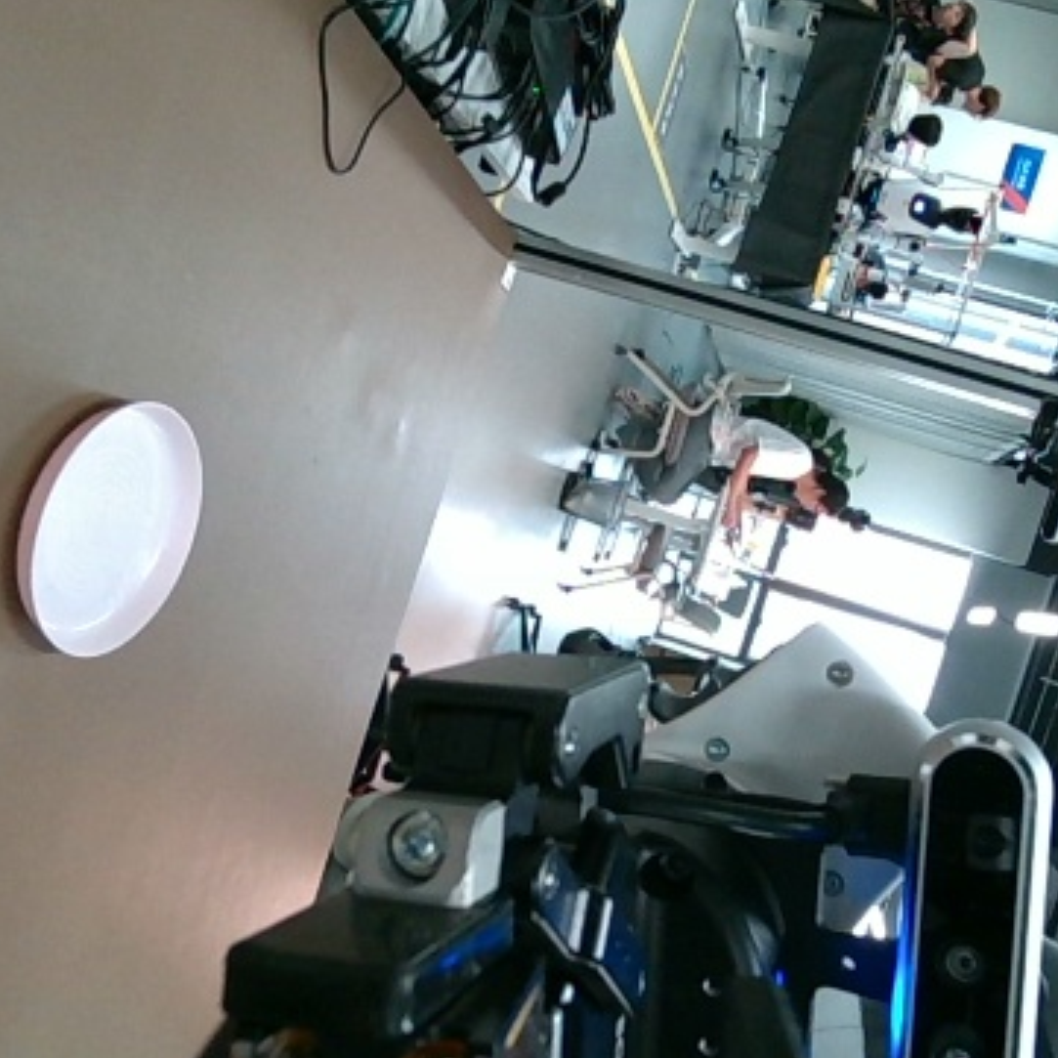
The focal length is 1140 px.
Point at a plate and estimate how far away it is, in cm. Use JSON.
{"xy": [115, 508], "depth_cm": 80.2}
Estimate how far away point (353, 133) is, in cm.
97.7
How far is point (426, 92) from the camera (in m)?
1.075
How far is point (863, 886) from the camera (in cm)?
22.6
